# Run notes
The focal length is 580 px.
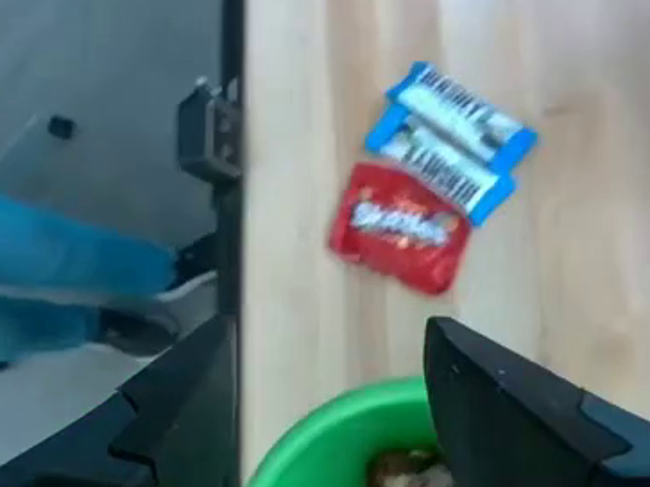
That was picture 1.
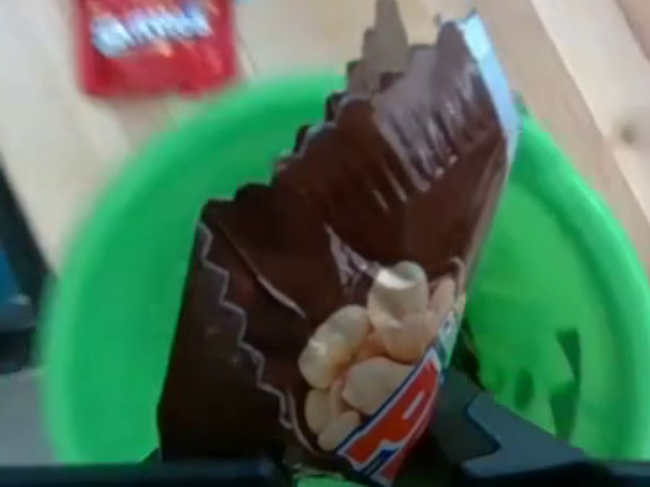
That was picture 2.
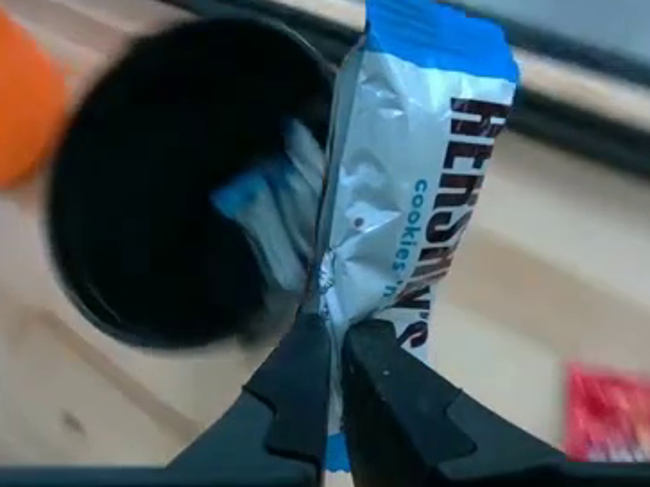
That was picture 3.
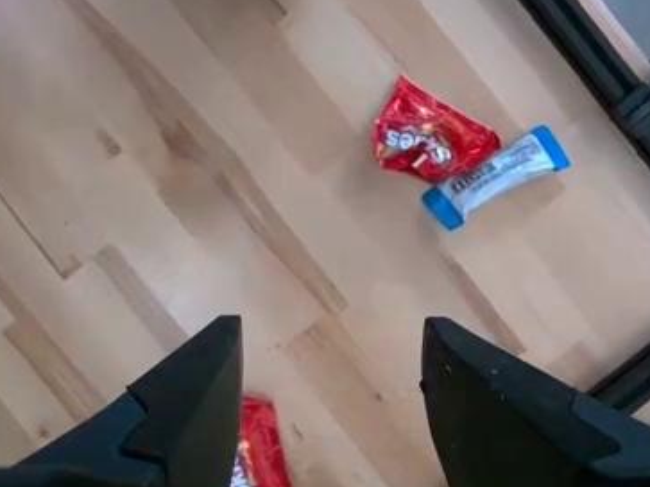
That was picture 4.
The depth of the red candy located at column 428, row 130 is 15 inches.
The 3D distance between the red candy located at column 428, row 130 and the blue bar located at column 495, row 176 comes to 2 inches.
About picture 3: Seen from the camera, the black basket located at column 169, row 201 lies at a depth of 13 inches.
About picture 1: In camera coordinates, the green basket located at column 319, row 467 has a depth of 10 inches.
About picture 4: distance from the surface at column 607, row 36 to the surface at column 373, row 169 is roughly 7 inches
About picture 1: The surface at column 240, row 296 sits 15 inches from the camera.
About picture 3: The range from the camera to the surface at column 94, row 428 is 14 inches.
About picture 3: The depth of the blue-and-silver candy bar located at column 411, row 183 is 4 inches.
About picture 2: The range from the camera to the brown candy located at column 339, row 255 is 3 inches.
